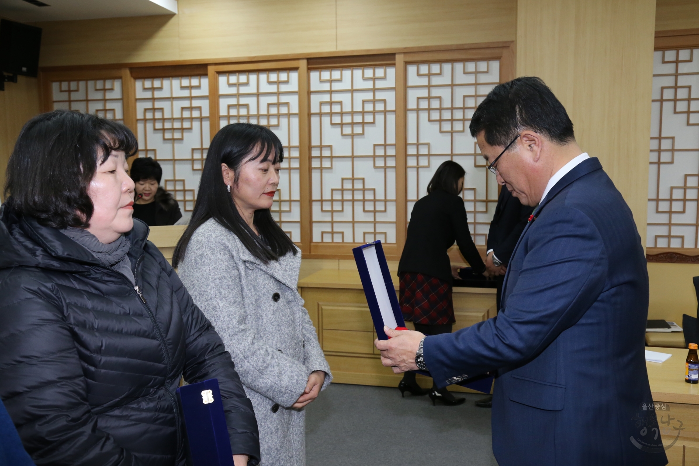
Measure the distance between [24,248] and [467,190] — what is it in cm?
363

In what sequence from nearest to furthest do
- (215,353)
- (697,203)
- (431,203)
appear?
1. (215,353)
2. (431,203)
3. (697,203)

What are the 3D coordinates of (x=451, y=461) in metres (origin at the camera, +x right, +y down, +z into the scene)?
(0.52, 1.16, 2.68)

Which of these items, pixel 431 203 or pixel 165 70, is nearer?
pixel 431 203

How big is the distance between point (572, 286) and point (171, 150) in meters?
4.31

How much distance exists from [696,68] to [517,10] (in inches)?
68.4

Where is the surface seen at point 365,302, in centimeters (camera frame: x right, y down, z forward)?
(12, 49, 370)

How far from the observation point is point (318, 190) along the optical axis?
4.48m

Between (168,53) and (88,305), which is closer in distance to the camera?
(88,305)

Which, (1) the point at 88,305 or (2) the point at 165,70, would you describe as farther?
(2) the point at 165,70

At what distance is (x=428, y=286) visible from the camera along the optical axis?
131 inches

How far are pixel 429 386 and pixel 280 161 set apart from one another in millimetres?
2519

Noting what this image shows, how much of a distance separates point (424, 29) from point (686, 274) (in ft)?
9.00

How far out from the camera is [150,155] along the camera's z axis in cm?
480

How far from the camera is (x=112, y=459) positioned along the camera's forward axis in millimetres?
914

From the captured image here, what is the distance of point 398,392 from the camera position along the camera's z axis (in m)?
3.66

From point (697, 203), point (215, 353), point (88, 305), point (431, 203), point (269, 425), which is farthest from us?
point (697, 203)

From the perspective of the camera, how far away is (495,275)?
11.6ft

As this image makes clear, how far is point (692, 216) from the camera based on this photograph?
4086mm

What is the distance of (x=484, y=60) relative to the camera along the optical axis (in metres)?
4.02

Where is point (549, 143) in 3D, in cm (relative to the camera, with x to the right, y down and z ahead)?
(47, -21, 124)

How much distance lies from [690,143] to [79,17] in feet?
17.0

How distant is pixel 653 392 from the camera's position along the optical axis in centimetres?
181
